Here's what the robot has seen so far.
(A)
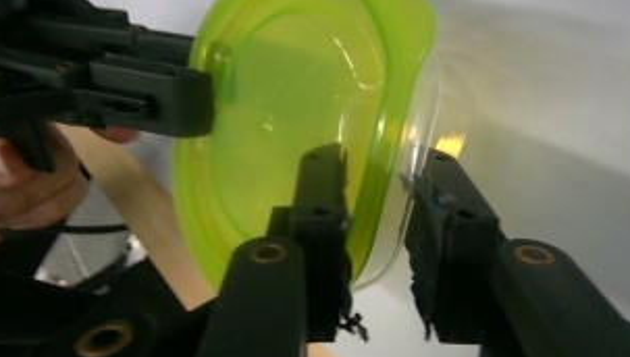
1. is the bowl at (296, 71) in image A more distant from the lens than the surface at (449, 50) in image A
No.
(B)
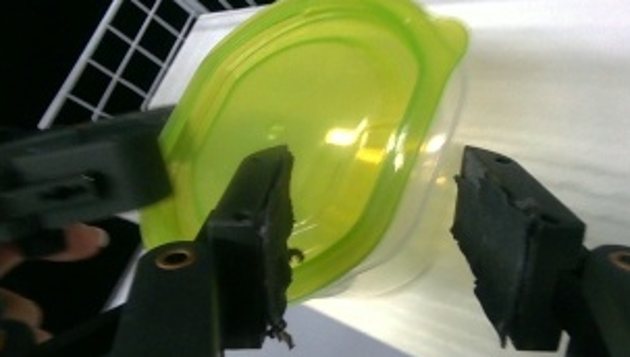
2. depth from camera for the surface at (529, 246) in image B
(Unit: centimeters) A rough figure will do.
8 centimeters.
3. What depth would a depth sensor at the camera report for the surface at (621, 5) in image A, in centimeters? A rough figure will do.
14 centimeters.
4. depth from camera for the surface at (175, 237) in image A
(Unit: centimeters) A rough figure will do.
29 centimeters.
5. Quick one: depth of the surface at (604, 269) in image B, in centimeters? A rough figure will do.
7 centimeters.
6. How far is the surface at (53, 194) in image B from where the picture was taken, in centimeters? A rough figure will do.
13 centimeters.
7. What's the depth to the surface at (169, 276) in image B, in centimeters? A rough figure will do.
7 centimeters.
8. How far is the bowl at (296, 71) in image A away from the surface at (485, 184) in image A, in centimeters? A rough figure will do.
7 centimeters.
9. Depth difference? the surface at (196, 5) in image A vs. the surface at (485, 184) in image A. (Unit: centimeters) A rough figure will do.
15 centimeters.
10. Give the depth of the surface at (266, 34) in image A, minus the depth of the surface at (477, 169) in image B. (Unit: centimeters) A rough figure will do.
5 centimeters.
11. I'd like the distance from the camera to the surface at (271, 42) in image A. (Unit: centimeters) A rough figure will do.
14 centimeters.
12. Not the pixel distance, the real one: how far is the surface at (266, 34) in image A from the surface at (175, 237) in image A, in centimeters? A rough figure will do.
18 centimeters.
